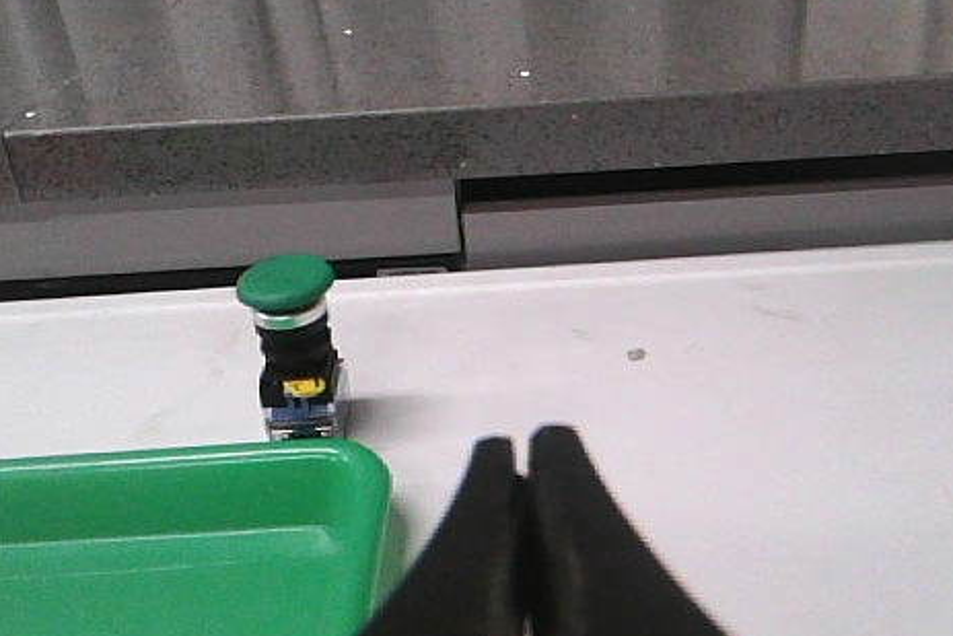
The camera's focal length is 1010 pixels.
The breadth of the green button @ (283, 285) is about 3.7 cm.
